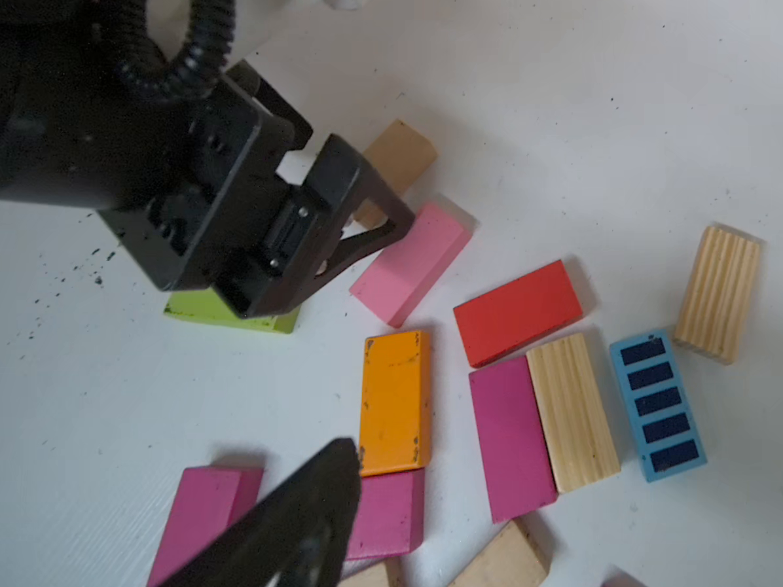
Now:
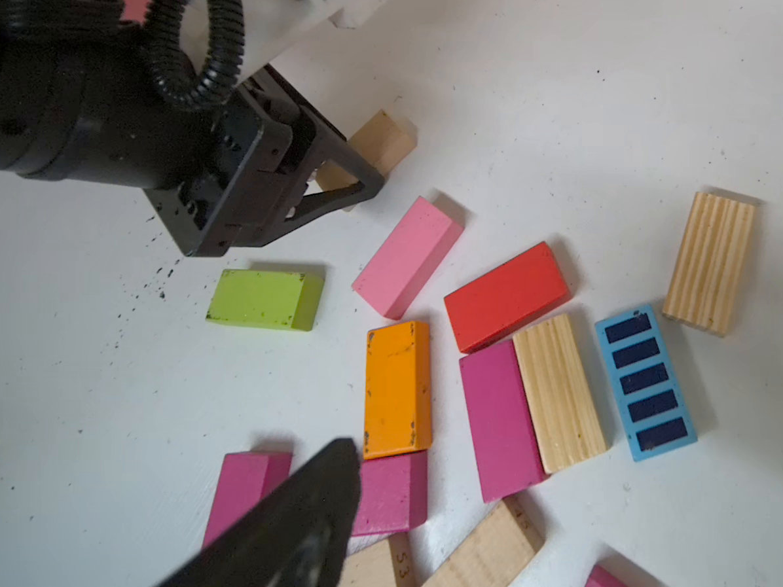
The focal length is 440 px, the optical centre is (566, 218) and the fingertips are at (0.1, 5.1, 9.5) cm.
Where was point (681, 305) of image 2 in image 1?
[693, 332]
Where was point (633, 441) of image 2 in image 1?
[647, 462]
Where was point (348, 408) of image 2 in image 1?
[336, 420]
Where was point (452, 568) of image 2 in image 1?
out of view
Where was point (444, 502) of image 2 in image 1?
[441, 523]
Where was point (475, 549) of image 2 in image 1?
[483, 571]
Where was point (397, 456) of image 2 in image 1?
[397, 473]
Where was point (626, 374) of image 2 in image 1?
[640, 396]
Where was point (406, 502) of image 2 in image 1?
[406, 523]
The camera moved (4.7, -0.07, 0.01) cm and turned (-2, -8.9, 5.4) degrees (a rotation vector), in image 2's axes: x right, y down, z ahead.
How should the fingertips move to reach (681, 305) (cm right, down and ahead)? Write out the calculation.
Match in image 1: (693, 332)
Lens distortion: small
With the camera's turn undone = (693, 332) rotated by (2, 8.9, -5.4) degrees = (780, 306)
Shift in x = 780 − 681 = 99 px
Pixels from centre = 780 − 566 = 214 px
Depth = (focal length × move right − pixels from centre × move ahead) ÷ shift = (440 × 4.7 − 214 × 0.01) ÷ 99 = (2068 − 2.14) ÷ 99 = 2065.86 ÷ 99 = 20.9 cm
Right of the camera ≈ 5.4 cm
Down from the camera ≈ 3.9 cm
Offset = (right, down, depth) − fingertips = (5.4, 3.9, 20.9) − (0.1, 5.1, 9.5) = (5.3, -1.2, 11.4) cm
Between the fingers? no
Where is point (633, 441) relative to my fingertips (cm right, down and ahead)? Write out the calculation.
Match in image 1: (647, 462)
Lens distortion: small
With the camera's turn undone = (647, 462) rotated by (2, 8.9, -5.4) degrees = (741, 441)
Shift in x = 741 − 633 = 108 px
Pixels from centre = 741 − 566 = 175 px
Depth = (focal length × move right − pixels from centre × move ahead) ÷ shift = (440 × 4.7 − 175 × 0.01) ÷ 108 = (2068 − 1.75) ÷ 108 = 2066.25 ÷ 108 = 19.1 cm
Right of the camera ≈ 2.9 cm
Down from the camera ≈ 9.1 cm
Offset = (right, down, depth) − fingertips = (2.9, 9.1, 19.1) − (0.1, 5.1, 9.5) = (2.8, 4.0, 9.6) cm
Between the fingers? no
